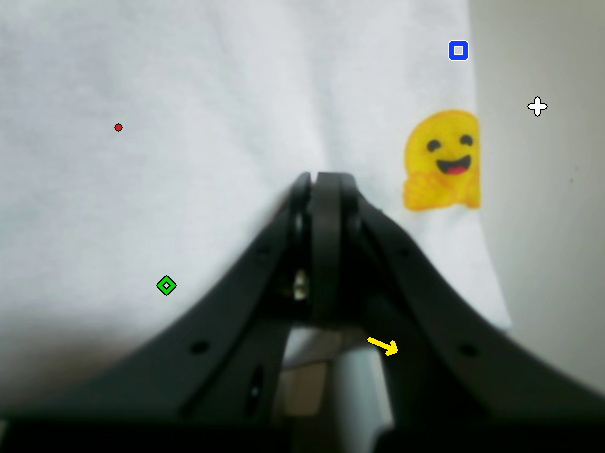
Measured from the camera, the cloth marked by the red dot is 4.7 inches away.
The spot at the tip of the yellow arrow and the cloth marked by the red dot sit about 4.4 inches from each other.
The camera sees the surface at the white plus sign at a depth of 5.4 inches.
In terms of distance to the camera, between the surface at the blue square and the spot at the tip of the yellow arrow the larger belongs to the surface at the blue square.
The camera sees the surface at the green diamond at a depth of 4.7 inches.
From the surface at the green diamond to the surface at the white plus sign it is 6.4 inches.
